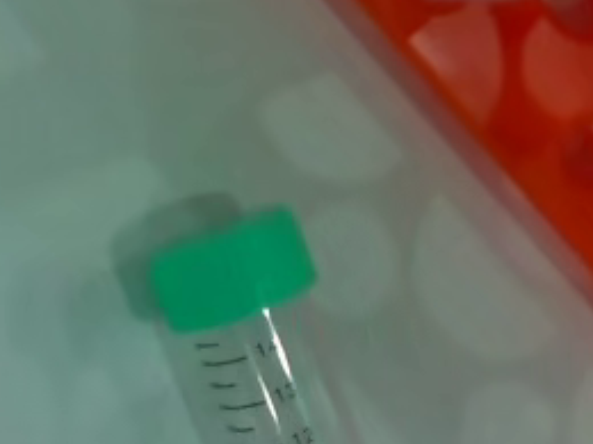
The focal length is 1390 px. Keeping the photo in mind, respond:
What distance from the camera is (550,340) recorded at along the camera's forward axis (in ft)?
0.663

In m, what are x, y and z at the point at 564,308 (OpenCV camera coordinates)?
(0.037, 0.012, 0.203)

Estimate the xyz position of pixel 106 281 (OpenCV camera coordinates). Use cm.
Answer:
(-2.4, 0.7, 17.2)

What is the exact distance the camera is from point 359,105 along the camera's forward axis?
0.190 m

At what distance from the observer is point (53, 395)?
0.550 feet

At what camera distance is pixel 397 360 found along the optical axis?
19.0 cm

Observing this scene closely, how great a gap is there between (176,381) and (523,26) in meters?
0.068

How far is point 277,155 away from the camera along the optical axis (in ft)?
0.604

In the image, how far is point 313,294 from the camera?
0.185 meters

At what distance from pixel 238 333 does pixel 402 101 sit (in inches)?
1.61

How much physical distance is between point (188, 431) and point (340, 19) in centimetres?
5.9

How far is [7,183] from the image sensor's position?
0.167 m

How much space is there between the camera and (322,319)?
0.185 meters

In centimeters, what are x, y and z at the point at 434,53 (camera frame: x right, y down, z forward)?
(1.8, -2.3, 18.8)

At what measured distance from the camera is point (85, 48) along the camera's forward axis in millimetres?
173

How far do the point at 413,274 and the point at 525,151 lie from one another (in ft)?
0.074

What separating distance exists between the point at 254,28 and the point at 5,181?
0.040 meters
